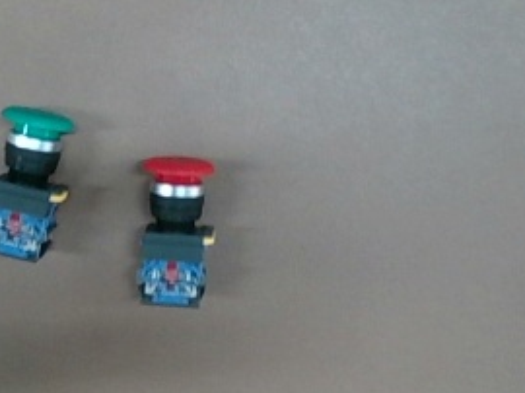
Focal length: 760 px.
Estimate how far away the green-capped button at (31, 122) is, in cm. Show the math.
True size ≈ 3.5 cm
Endpoints: (5, 117), (74, 131)
Apparent size = √((74 - 5)² + (131 - 117)²) = 70 px
Depth = focal length · true size / apparent size = 760 · 3.5 / 70 = 38.0 cm
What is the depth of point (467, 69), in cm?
40.6
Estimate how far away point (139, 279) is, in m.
0.402
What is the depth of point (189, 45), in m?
0.405
